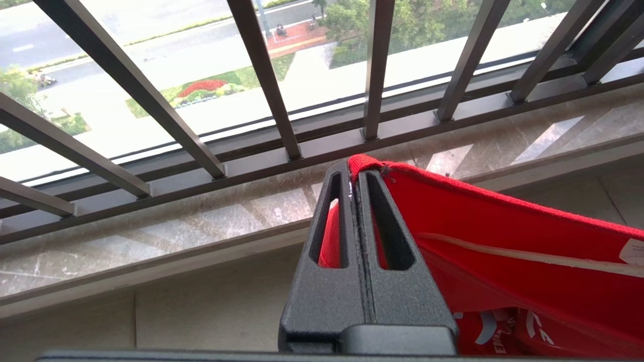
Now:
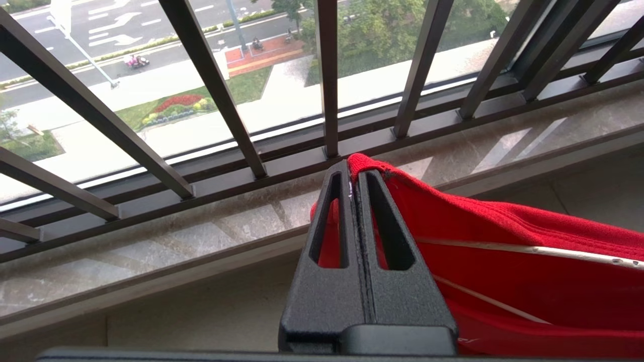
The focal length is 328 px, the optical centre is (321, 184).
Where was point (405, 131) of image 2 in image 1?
[450, 114]
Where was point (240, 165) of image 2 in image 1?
[274, 145]
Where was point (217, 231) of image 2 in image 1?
[247, 213]
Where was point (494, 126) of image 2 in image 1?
[547, 112]
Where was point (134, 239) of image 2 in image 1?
[164, 218]
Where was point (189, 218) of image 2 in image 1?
[220, 199]
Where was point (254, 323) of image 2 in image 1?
[279, 308]
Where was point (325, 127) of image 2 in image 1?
[367, 107]
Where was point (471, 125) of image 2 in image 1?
[521, 110]
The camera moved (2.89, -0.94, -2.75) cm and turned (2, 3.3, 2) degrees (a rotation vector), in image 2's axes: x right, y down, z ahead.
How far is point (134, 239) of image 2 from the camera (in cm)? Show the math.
In image 1: (164, 218)
Lens distortion: small
With the camera's turn undone = (164, 218) rotated by (-2, -3.3, -2) degrees = (141, 237)
Parallax in x = 141 - 134 = 7 px, too small to triangulate
Estimated depth ≈ 60.1 cm
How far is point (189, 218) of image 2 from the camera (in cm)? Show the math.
In image 1: (220, 199)
Lens distortion: small
With the camera's turn undone = (220, 199) rotated by (-2, -3.3, -2) degrees = (199, 215)
Parallax in x = 199 - 189 = 10 px
Pixels from centre = 199 - 321 = -122 px
Depth = (focal length · move right - pixels from centre · move ahead) / parallax = (328 · 2.89 - (-122) · (-2.75)) / 10 = (947.92 - 335.5) / 10 = 612.42 / 10 = 61.2 cm
